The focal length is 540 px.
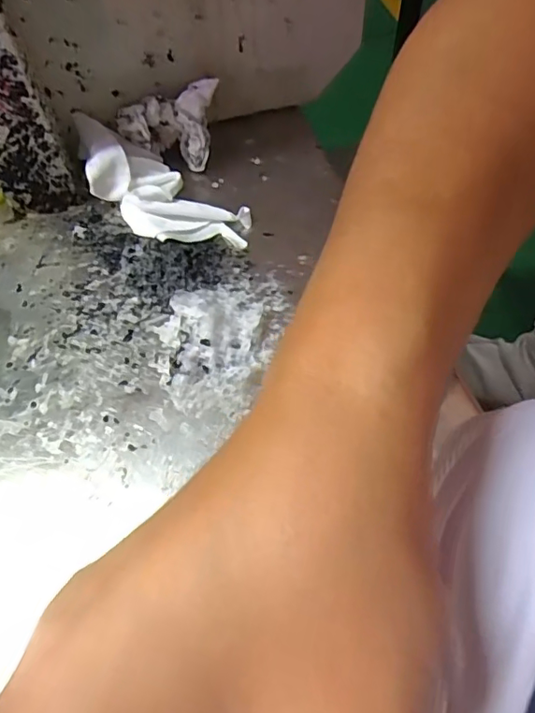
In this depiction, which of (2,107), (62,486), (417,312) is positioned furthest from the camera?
(2,107)

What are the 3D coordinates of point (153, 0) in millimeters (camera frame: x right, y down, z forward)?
(-60, -189, 285)

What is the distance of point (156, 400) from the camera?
251mm

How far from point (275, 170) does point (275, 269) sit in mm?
82

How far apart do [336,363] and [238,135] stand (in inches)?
11.04

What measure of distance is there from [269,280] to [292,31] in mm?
159

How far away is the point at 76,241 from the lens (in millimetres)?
307

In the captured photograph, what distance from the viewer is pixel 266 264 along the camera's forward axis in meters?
0.294

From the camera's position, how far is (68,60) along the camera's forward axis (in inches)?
11.66

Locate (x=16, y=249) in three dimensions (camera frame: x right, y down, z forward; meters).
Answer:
(-0.143, -0.061, 0.306)

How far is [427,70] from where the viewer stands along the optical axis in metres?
0.177

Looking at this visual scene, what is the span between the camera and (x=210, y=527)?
97 mm

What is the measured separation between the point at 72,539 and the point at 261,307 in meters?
0.139

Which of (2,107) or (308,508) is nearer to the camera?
(308,508)

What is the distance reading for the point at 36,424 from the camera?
0.249m

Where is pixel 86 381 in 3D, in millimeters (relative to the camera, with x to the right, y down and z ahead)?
(-87, 12, 259)

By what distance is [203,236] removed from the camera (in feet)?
0.999

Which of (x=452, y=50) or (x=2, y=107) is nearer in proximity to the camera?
(x=452, y=50)

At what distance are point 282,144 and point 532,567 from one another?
0.291 m

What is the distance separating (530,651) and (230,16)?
328 mm

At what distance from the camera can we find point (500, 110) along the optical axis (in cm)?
16.7

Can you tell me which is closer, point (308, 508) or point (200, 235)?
point (308, 508)

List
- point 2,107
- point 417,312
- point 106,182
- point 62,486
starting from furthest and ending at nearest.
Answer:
point 106,182, point 2,107, point 62,486, point 417,312
